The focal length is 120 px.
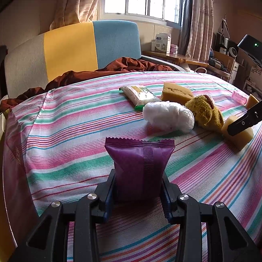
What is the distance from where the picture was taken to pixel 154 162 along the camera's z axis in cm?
8.7

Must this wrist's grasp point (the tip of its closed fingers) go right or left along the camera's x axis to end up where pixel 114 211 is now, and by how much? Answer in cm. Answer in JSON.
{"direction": "left", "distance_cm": 2.2}

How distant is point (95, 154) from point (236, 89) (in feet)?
2.464

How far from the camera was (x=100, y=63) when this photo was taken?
805mm

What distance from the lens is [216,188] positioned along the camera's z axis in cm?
10.4

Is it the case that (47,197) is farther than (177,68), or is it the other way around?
(177,68)

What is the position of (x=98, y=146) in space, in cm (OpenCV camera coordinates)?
(-4.2, 1.9, 15.5)

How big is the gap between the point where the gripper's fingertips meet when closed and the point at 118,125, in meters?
0.084

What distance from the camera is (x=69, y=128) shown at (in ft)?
0.600

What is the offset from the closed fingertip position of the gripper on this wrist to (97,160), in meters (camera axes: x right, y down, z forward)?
(-0.046, -0.012, 0.010)

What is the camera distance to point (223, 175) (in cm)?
11.5

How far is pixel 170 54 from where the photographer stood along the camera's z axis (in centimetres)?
96.9

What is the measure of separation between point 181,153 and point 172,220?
10.0 cm

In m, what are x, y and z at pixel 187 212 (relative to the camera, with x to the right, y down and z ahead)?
(0.033, 0.048, 0.056)

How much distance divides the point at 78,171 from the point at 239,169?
21.4 cm

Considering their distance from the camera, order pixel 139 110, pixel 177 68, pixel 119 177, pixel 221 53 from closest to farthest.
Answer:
1. pixel 119 177
2. pixel 139 110
3. pixel 177 68
4. pixel 221 53

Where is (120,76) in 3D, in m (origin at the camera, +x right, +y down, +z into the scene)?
(-0.036, -0.180, 0.385)

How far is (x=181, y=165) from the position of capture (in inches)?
5.20

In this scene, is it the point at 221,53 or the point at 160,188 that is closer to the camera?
the point at 160,188

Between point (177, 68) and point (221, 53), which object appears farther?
point (221, 53)

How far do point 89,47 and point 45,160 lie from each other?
880mm

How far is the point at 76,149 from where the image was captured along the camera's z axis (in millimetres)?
150

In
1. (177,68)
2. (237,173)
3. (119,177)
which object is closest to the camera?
(119,177)

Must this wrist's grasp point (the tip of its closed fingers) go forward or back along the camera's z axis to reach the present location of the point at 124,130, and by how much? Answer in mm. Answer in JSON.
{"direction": "forward", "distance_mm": 52}

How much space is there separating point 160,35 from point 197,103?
4.148 feet

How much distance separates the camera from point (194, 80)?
0.423 metres

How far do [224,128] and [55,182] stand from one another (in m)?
0.257
